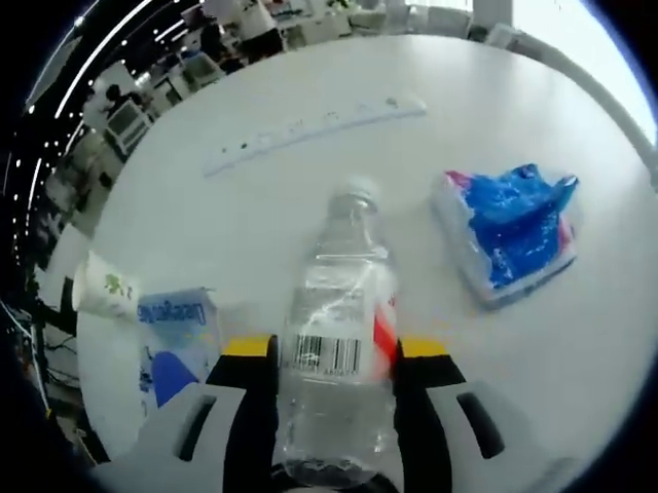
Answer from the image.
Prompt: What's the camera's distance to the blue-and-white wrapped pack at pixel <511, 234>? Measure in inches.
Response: 4.2

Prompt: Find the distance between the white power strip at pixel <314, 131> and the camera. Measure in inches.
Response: 8.9

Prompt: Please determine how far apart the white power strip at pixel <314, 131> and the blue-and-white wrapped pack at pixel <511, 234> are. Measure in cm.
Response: 21.9

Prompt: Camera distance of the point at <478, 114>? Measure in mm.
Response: 204

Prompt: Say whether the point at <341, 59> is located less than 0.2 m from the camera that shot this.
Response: nope

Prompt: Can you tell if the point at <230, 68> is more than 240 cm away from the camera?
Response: nope

